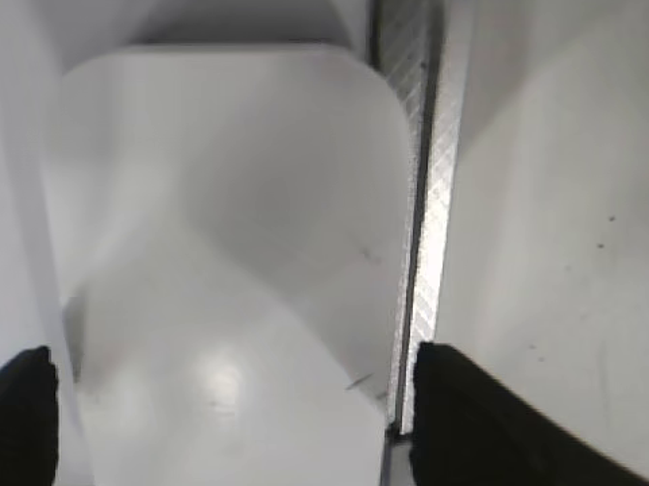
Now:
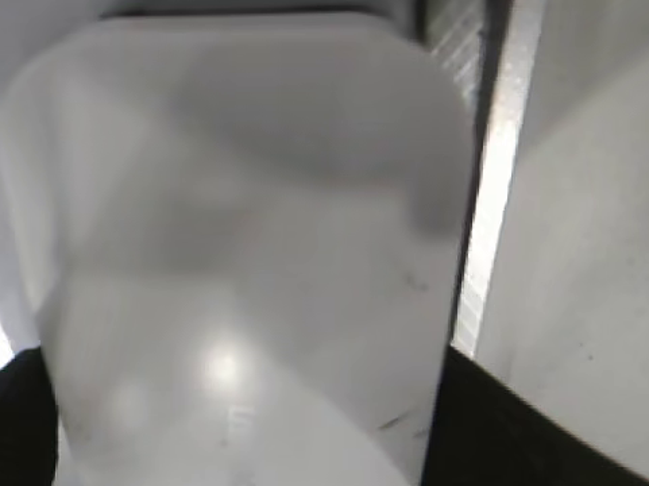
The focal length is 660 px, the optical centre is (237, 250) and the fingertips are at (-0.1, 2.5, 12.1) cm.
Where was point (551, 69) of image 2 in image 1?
[480, 92]
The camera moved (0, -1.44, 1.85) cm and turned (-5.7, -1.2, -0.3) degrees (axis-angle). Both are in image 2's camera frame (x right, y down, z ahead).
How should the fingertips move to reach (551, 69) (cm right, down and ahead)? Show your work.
Same point in image 1: (480, 92)
Lens distortion: small
With the camera's turn undone = (480, 92) rotated by (5.7, 1.2, 0.3) degrees = (504, 20)
Shift in y = 20 - 69 = -49 px
Pixels from centre = 20 - 250 = -230 px
Depth = (focal length * move down - pixels from centre * move ahead) / shift = (660 * (-1.44) - (-230) * 1.85) / (-49) = (-950.4 - (-425.5)) / (-49) = -524.9 / (-49) = 10.7 cm
Right of the camera = (x - centre x) * depth / focal length = (551 - 237) * 10.7 / 660 = 5.1 cm
Down from the camera = (y - centre y) * depth / focal length = (69 - 250) * 10.7 / 660 = -2.9 cm
Offset = (right, down, depth) - fingertips = (5.1, -2.9, 10.7) - (-0.1, 2.5, 12.1) = (5.2, -5.4, -1.4) cm
Between the fingers? no
